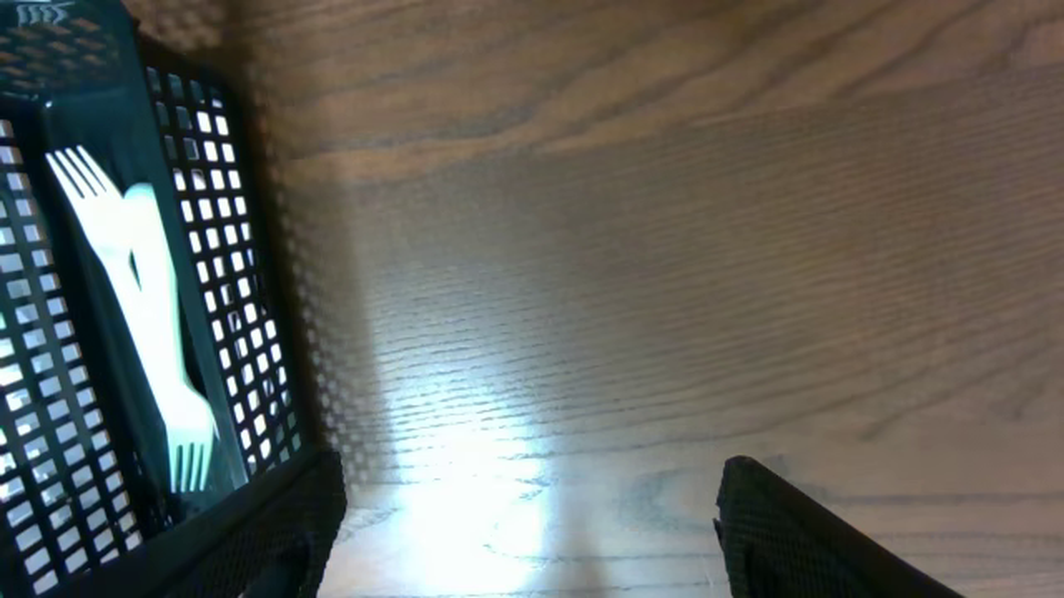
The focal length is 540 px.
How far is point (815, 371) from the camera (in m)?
0.28
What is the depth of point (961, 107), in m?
0.25
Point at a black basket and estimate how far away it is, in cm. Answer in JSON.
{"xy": [105, 93], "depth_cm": 26.3}
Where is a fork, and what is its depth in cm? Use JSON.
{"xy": [120, 221], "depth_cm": 27.1}
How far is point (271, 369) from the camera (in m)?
0.26
